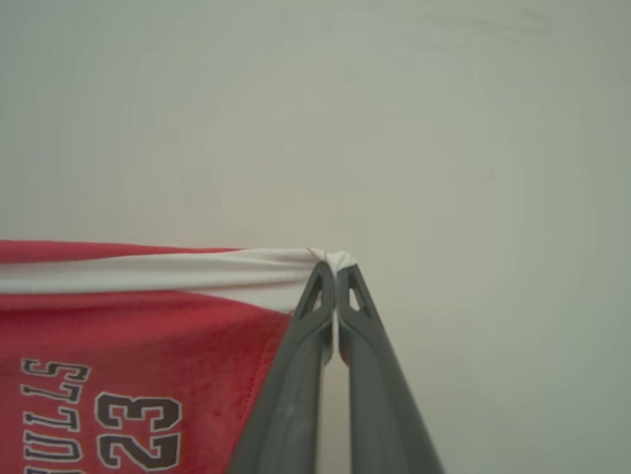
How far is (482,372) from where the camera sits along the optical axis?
10.51 inches

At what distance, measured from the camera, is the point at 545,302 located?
26.1 cm

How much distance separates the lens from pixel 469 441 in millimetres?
265

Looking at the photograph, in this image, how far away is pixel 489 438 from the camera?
262 mm

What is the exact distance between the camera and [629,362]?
0.246m

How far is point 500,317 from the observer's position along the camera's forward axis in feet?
0.877

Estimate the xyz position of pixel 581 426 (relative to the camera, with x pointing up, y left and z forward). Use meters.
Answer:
(-0.171, -0.241, 0.249)

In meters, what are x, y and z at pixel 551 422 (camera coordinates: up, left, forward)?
(-0.168, -0.213, 0.253)

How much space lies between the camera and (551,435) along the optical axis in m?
0.252

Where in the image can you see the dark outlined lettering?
[105, 420]

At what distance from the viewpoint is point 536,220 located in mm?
267
